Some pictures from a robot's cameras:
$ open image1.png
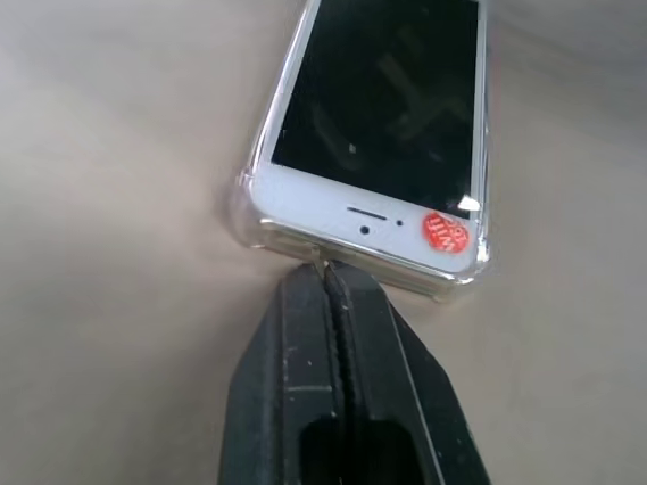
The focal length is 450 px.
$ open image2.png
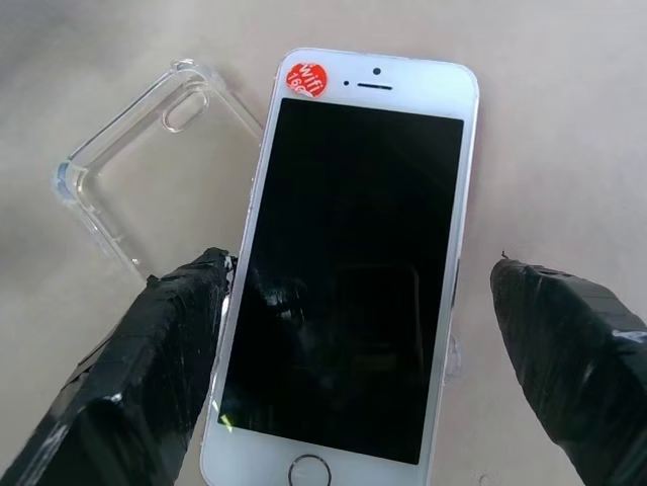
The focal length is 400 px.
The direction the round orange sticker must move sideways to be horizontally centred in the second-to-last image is left.
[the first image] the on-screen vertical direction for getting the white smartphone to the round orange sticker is down
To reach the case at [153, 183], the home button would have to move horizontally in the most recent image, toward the left.
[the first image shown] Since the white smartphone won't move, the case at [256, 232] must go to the right in the image to meet it.
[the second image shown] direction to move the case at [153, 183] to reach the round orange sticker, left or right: right
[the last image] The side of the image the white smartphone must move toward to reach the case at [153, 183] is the left.
